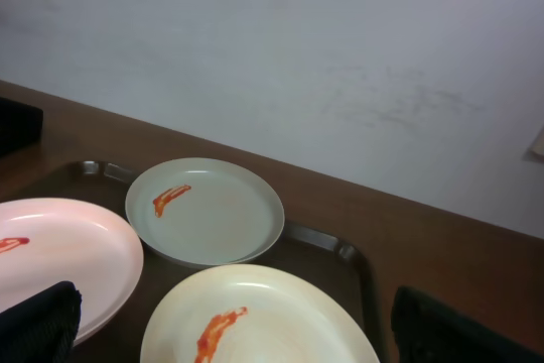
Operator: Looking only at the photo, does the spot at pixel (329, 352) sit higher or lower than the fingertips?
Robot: In the photo, the spot at pixel (329, 352) appears lower than the fingertips.
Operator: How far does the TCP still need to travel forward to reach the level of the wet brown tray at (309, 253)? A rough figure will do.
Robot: Estimated 10 inches.
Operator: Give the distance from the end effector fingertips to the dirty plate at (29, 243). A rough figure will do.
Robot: Something like 12 inches.
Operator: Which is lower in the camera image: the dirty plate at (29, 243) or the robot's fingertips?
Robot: The robot's fingertips are lower in the camera image.
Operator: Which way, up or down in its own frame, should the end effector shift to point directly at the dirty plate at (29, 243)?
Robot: Move the gripper down.
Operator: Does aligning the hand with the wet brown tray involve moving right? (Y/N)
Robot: Y
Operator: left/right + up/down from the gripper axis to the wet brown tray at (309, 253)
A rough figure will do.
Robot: You'd move 4 inches right and 7 inches down.
